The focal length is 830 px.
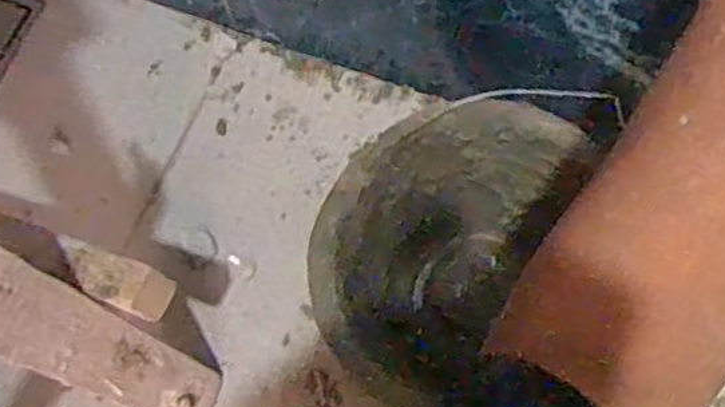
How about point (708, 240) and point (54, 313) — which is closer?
point (708, 240)

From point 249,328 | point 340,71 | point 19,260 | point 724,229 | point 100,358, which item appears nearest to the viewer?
point 724,229

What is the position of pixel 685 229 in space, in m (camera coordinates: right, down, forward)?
(0.114, 0.009, 0.289)

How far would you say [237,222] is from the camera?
2.692ft

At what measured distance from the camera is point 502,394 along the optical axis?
294mm

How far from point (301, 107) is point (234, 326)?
23.6 cm

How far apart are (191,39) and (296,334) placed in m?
0.34

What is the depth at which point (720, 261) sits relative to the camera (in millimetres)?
288

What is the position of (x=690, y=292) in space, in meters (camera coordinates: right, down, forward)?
(0.116, 0.031, 0.290)

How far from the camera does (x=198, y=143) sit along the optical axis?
85.5 cm

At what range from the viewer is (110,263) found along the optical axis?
1.807 feet

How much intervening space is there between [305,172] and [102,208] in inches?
7.93

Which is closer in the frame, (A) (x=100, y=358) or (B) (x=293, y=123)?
(A) (x=100, y=358)

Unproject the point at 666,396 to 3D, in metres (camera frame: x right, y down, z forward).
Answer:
(0.109, 0.069, 0.294)

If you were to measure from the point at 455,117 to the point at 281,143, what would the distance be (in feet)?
0.79

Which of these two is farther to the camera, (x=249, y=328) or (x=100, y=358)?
(x=249, y=328)

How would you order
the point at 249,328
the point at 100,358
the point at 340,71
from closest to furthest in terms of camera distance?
the point at 100,358 → the point at 249,328 → the point at 340,71

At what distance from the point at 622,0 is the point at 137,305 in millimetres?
401

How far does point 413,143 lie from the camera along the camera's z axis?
666 millimetres

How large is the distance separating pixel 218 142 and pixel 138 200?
100 mm

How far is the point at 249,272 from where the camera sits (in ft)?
2.63

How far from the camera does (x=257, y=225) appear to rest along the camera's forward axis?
81.9cm

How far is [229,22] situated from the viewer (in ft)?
2.84
